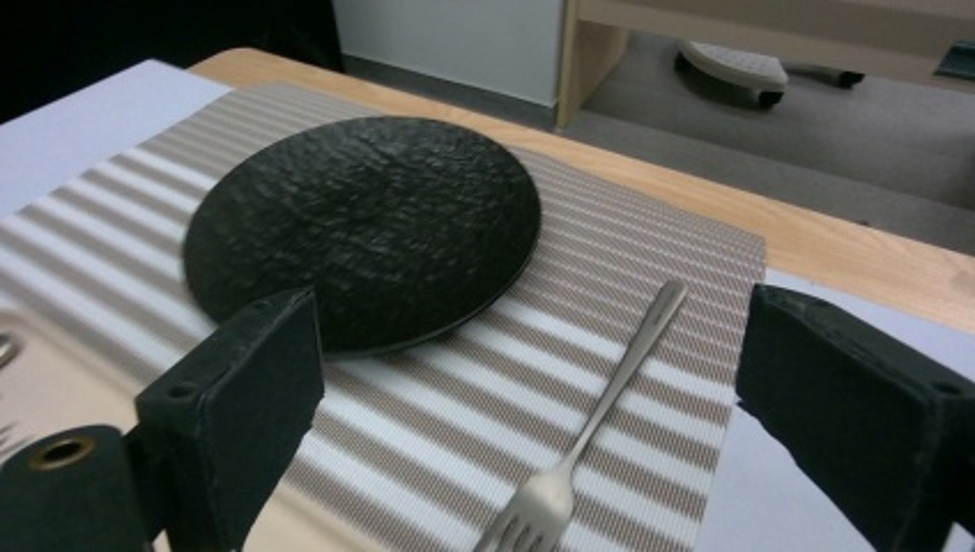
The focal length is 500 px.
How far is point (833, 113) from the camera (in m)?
1.529
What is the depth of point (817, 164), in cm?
135.4
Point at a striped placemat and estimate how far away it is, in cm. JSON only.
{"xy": [451, 415], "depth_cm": 23.4}
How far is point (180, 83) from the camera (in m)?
0.458
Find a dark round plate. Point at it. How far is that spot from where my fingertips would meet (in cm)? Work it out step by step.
Where the fingertips would meet: pixel (525, 304), depth ≈ 11.2 cm
Dark round plate: pixel (380, 210), depth ≈ 32.0 cm
Forward = object depth - fingertip depth = 32.0 - 11.2 = 20.8 cm
Right of the fingertips ≈ -7.7 cm
Down from the fingertips ≈ -4.8 cm
Distance = sqrt(forward^2 + right^2 + down^2) = sqrt(20.8^2 + (-7.7)^2 + (-4.8)^2) = 22.7 cm
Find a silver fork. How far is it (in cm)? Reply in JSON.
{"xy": [530, 523], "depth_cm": 20.0}
